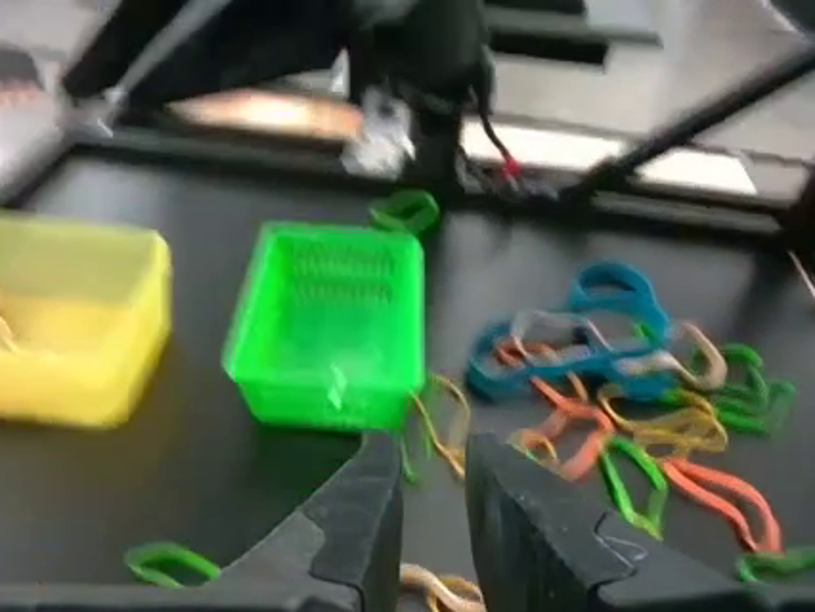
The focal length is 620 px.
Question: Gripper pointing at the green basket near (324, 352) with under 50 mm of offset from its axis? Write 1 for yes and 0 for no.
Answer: 0

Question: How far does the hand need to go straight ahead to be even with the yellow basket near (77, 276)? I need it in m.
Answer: 0.34 m

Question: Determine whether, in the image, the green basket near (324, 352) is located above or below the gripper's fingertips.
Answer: above

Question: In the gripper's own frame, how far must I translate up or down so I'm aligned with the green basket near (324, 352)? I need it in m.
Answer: down: 0.10 m

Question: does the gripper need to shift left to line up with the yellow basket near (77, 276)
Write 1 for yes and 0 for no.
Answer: 1

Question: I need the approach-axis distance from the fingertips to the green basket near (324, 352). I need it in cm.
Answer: 32 cm

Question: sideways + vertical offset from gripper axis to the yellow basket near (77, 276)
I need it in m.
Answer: left: 0.23 m, down: 0.05 m

